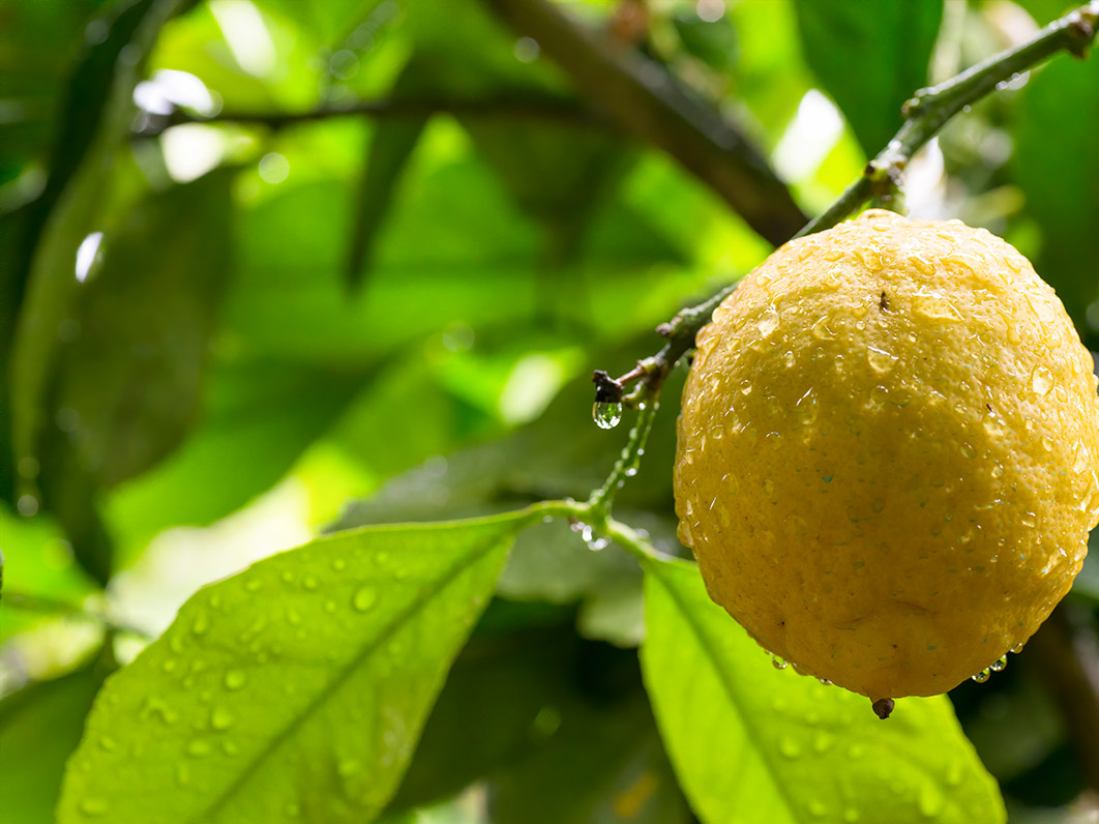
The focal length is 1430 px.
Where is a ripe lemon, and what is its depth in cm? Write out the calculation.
Position in the image: (890, 452)
Edges: (875, 699), (906, 222)
Apparent size = √((906 − 875)² + (699 − 222)²) = 478 px
Actual size ≈ 7.5 cm
Depth = focal length × actual size ÷ apparent size = 1430 × 7.5 ÷ 478 = 22.4 cm
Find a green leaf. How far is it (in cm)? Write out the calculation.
Position in the image: (148, 329)
Edges: (98, 478), (205, 175)
Apparent size = √((205 − 98)² + (478 − 175)²) = 321 px
Actual size ≈ 9.1 cm
Depth = focal length × actual size ÷ apparent size = 1430 × 9.1 ÷ 321 = 40.5 cm
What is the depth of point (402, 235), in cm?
46.0
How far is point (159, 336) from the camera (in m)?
0.405
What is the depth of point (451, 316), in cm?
46.4
